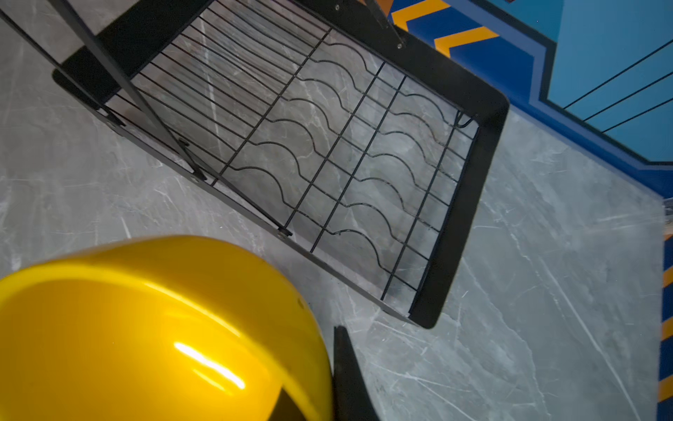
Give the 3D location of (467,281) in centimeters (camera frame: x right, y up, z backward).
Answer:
(17.6, -9.2, -29.9)

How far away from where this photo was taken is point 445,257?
250 mm

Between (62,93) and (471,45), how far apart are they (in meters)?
0.565

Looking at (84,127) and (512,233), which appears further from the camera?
(512,233)

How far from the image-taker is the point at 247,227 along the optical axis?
0.273 m

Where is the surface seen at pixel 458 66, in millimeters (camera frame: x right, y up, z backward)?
(163, 161, -295)

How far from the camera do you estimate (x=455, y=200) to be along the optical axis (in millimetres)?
296

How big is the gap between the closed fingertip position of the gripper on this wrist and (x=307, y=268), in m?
0.179

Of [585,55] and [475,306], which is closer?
[475,306]

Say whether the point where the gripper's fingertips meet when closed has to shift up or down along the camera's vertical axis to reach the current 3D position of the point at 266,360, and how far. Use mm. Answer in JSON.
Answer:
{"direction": "up", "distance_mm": 18}

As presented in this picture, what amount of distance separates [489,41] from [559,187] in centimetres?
23.6

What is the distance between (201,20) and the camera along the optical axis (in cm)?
33.1

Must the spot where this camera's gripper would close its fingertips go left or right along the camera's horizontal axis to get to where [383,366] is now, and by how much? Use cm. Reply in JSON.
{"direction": "right", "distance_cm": 6.2}

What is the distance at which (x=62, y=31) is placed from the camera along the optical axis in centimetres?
30.0

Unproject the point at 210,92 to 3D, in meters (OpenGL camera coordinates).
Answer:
(-0.154, 0.136, -0.308)

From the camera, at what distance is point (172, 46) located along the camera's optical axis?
1.035 feet

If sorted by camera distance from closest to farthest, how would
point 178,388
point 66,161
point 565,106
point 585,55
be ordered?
point 178,388 → point 66,161 → point 585,55 → point 565,106

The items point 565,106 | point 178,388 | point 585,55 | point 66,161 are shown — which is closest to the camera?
point 178,388

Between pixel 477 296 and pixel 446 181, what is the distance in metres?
0.142

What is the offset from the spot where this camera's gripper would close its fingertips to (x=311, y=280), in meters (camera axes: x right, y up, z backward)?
(-0.019, -0.032, -0.175)

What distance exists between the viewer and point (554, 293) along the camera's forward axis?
0.314m

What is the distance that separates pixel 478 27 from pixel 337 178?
310 mm

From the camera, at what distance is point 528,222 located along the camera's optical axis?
0.335 m

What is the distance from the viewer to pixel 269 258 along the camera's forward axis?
0.881ft

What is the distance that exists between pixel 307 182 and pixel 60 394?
0.780ft

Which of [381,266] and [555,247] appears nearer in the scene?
[381,266]

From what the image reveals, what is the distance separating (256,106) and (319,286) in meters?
0.227
